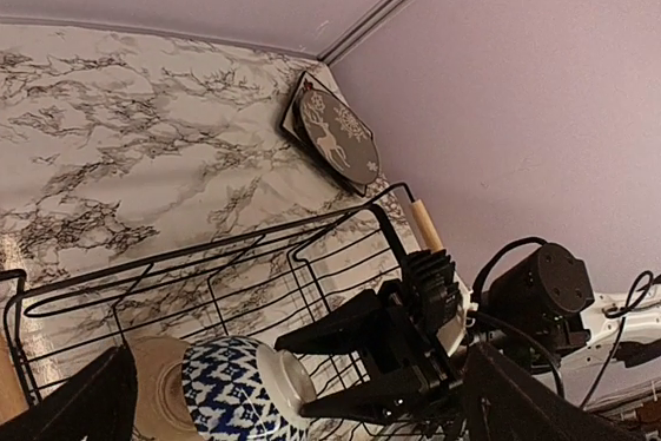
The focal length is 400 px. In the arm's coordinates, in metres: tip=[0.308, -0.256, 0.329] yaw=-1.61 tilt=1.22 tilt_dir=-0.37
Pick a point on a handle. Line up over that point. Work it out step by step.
Handle: at (2, 390)
Where the gripper would land: (69, 390)
Error right in the image ~ -0.065 m
Error up in the image ~ -0.017 m
Image right, in the arm's axes = (cos(yaw), sin(yaw)) = (cos(-1.61), sin(-1.61)) = (-0.039, -0.999)
Image up, in the arm's axes = (-sin(yaw), cos(yaw)) = (0.999, -0.039)
Move = error right * image right + error up * image up = -0.065 * (-0.039, -0.999) + (-0.017) * (0.999, -0.039) = (-0.014, 0.066) m
Goal = tip + move = (0.308, -0.256) + (-0.014, 0.066) = (0.294, -0.190) m
Distance to move = sqrt((-0.014)**2 + 0.066**2) = 0.067 m
Lined up before moving (within 0.02 m)? 0.067 >= 0.02, so no
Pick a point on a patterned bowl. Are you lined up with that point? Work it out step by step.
Patterned bowl: at (246, 390)
Where the gripper would land: (69, 390)
Error right in the image ~ 0.072 m
Error up in the image ~ 0.010 m
Image right, in the arm's axes = (cos(yaw), sin(yaw)) = (cos(-1.61), sin(-1.61)) = (-0.039, -0.999)
Image up, in the arm's axes = (-sin(yaw), cos(yaw)) = (0.999, -0.039)
Move = error right * image right + error up * image up = 0.072 * (-0.039, -0.999) + 0.010 * (0.999, -0.039) = (0.007, -0.072) m
Goal = tip + move = (0.308, -0.256) + (0.007, -0.072) = (0.315, -0.328) m
Distance to move = sqrt(0.007**2 + (-0.072)**2) = 0.072 m
Lined up (within 0.02 m)? 0.072 >= 0.02, so no
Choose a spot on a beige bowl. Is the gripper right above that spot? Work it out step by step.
Beige bowl: at (163, 418)
Where the gripper would land: (69, 390)
Error right in the image ~ 0.064 m
Error up in the image ~ -0.012 m
Image right, in the arm's axes = (cos(yaw), sin(yaw)) = (cos(-1.61), sin(-1.61)) = (-0.039, -0.999)
Image up, in the arm's axes = (-sin(yaw), cos(yaw)) = (0.999, -0.039)
Move = error right * image right + error up * image up = 0.064 * (-0.039, -0.999) + (-0.012) * (0.999, -0.039) = (-0.014, -0.063) m
Goal = tip + move = (0.308, -0.256) + (-0.014, -0.063) = (0.294, -0.319) m
Distance to move = sqrt((-0.014)**2 + (-0.063)**2) = 0.065 m
Lined up (within 0.02 m)? 0.065 >= 0.02, so no
